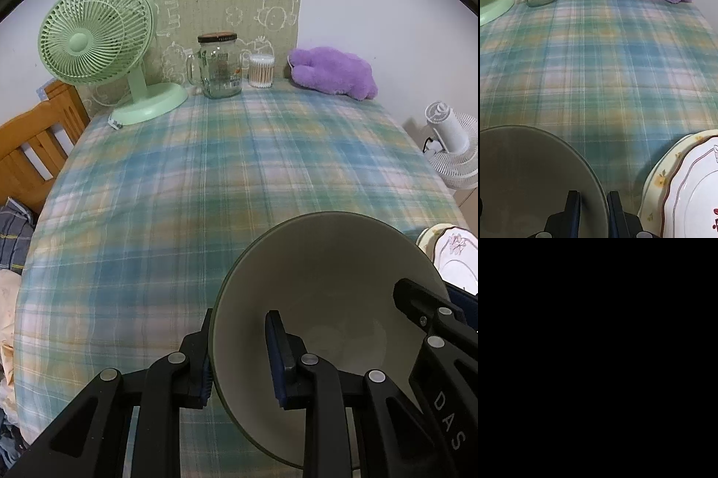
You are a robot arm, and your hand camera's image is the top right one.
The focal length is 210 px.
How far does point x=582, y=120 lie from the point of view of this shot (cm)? 25.2 cm
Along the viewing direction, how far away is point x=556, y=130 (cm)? 24.4 cm
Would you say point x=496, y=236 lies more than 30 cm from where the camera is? No
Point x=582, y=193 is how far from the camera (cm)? 11.2 cm
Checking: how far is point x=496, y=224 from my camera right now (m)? 0.136 m
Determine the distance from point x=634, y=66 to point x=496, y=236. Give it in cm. 28.3 cm
